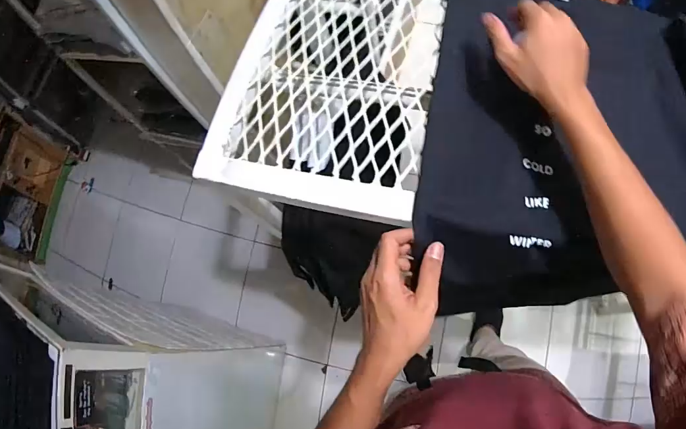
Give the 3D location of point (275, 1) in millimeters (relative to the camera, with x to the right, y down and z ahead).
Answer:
(-122, -322, 567)

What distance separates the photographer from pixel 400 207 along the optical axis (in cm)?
44.8

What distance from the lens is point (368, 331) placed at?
1.322 ft

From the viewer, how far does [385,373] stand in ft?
1.260

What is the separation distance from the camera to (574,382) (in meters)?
1.237

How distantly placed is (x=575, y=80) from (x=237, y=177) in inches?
15.74

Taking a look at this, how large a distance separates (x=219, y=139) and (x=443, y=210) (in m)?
0.302

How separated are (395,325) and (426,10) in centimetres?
42.4

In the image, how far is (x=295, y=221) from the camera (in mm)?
716

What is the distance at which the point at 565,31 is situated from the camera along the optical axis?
0.337 meters

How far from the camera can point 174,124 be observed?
110.2cm

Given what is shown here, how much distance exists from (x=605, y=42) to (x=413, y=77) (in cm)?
29.1

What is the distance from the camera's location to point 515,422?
0.297 meters

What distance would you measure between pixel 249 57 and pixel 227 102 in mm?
72

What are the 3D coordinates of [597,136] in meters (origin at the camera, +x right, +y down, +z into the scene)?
(0.234, -0.070, 0.318)

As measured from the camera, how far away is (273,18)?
21.97 inches

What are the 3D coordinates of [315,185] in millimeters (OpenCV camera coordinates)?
(-32, -33, 475)
